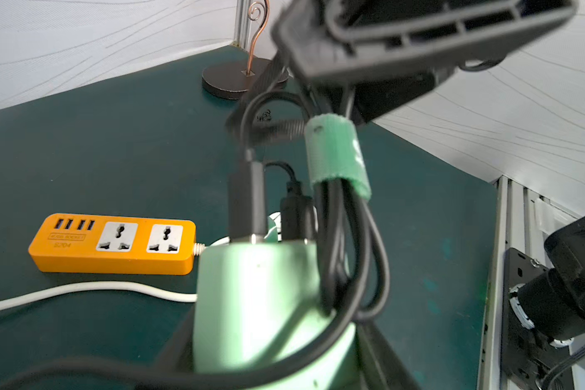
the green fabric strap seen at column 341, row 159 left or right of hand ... right
